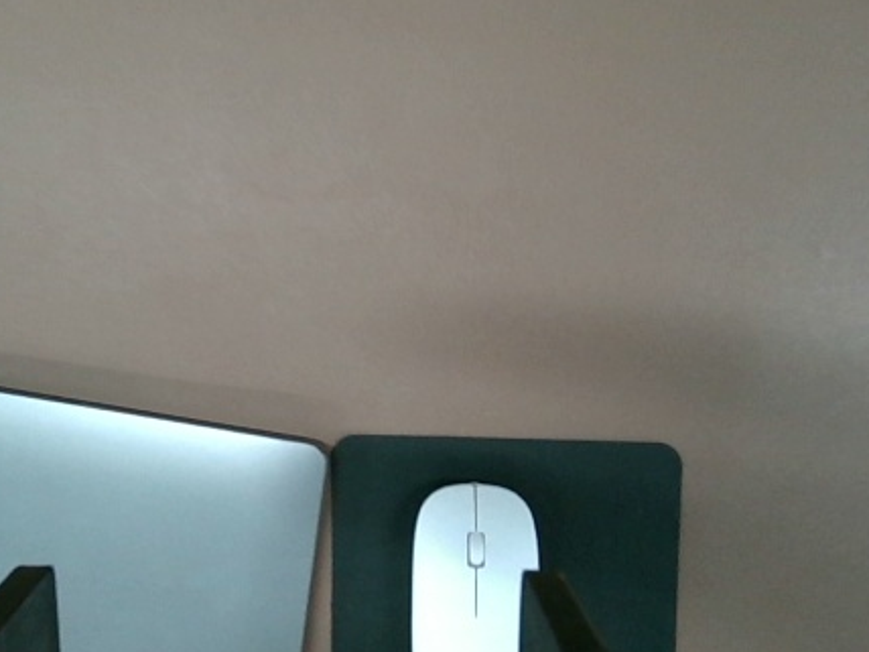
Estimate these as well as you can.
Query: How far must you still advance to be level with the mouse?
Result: approx. 197 millimetres
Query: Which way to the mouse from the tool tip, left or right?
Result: right
